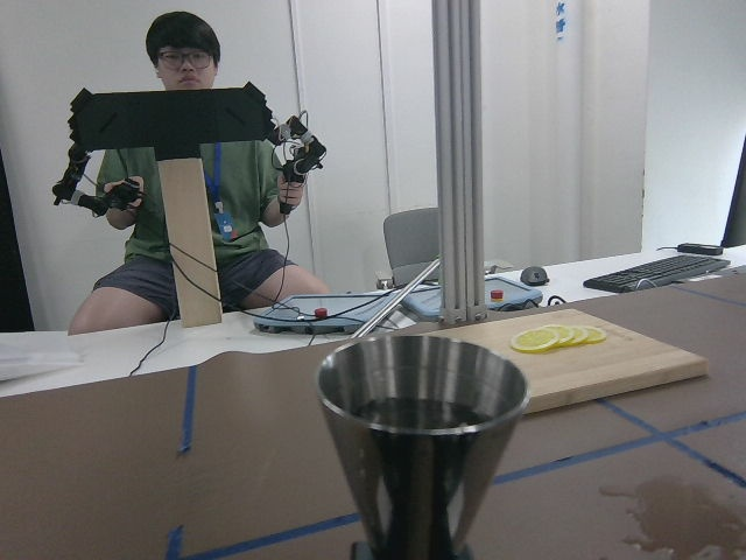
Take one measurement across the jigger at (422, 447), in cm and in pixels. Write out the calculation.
Actual span ~ 5.6 cm
Edge pixels: (336, 447), (506, 447)
Apparent span = 506 - 336 = 170 px
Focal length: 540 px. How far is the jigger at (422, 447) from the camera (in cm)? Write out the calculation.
Distance = focal length * actual span / apparent span = 540 * 5.6 / 170 = 17.8 cm
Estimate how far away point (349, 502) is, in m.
0.411
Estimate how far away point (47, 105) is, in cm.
220.8
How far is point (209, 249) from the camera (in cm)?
129.0
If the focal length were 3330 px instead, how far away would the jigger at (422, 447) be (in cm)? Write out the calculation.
Distance = focal length * actual span / apparent span = 3330 * 5.6 / 170 = 109.7 cm
